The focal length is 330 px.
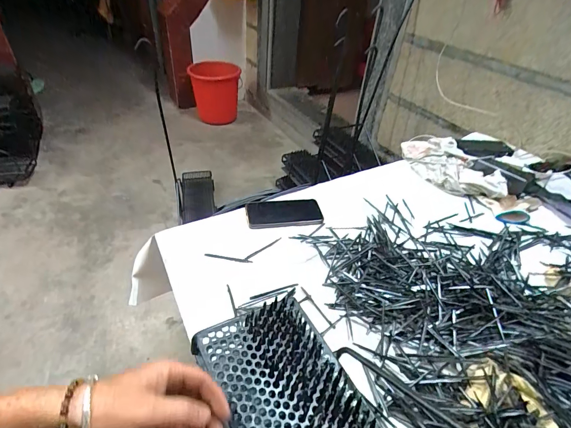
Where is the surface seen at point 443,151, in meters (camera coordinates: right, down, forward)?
(0.455, -0.179, 0.958)

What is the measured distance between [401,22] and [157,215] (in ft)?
4.805

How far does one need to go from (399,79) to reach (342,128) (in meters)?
0.340

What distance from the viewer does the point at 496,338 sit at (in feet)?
1.711

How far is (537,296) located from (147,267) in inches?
29.46

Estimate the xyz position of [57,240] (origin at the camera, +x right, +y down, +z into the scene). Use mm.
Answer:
(-990, 115, 1450)

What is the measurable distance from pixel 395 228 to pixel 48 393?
2.120 ft

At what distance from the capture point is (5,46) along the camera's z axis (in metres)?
1.787

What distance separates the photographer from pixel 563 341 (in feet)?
1.655

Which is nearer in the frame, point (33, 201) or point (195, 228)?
point (195, 228)

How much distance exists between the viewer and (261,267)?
0.604m

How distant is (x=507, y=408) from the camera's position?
411 millimetres

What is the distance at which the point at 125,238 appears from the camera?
1.466 m

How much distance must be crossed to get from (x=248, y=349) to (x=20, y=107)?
208.6 centimetres

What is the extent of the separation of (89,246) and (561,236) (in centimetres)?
160.8

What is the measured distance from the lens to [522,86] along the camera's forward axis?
109.6 centimetres

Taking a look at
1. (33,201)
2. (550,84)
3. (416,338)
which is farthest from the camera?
(33,201)

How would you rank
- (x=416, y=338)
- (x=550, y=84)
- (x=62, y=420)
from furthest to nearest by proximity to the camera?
(x=550, y=84)
(x=416, y=338)
(x=62, y=420)

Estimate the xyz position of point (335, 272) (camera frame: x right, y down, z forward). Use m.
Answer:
(0.093, 0.108, 0.615)

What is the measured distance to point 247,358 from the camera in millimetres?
392

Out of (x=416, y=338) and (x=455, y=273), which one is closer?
(x=416, y=338)

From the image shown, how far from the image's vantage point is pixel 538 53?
1.072 m

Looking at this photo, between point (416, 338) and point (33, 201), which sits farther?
point (33, 201)
